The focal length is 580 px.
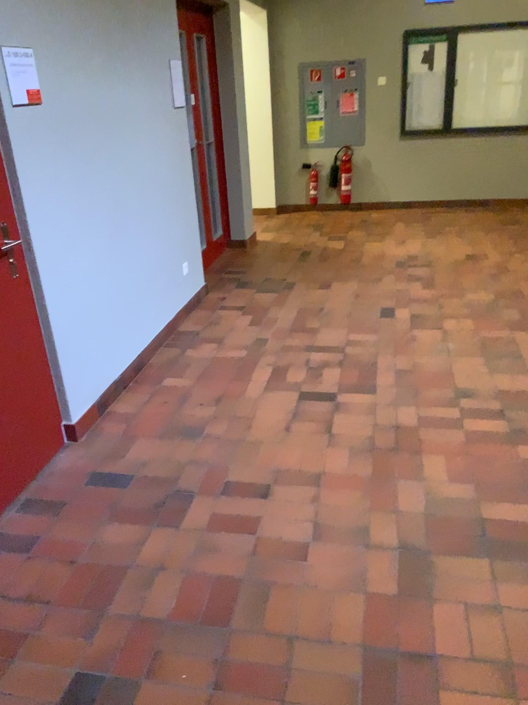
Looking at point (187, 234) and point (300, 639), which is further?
point (187, 234)

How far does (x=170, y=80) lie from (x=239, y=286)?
1641mm

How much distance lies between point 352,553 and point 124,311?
1900 millimetres

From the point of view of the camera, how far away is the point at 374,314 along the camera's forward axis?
409 cm

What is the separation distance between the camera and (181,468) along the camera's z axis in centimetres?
255

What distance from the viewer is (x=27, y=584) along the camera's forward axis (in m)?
2.00

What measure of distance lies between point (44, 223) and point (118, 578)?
1.48 m

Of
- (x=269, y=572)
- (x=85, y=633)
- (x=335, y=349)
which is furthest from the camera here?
(x=335, y=349)

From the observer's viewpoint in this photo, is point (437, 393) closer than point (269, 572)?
No

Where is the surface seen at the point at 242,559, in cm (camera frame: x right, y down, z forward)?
(-7, 74, 203)

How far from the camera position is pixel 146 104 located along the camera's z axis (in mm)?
3484

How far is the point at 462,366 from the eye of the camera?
3266 mm

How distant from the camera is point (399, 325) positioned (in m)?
3.88

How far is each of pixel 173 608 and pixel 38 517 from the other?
0.76 meters

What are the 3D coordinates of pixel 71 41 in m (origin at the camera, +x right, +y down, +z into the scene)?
(-0.87, -1.38, 2.66)

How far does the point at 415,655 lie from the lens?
1.65 metres

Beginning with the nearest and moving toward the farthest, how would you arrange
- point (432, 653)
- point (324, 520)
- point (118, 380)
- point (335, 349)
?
point (432, 653) < point (324, 520) < point (118, 380) < point (335, 349)

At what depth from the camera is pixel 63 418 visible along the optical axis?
2701mm

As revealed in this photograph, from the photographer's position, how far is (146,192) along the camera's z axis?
3504 mm

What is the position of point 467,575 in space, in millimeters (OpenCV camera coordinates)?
(666, 750, 1900)

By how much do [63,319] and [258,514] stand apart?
1.25 metres

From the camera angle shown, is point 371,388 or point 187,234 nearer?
point 371,388

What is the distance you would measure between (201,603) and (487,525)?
1.04 m
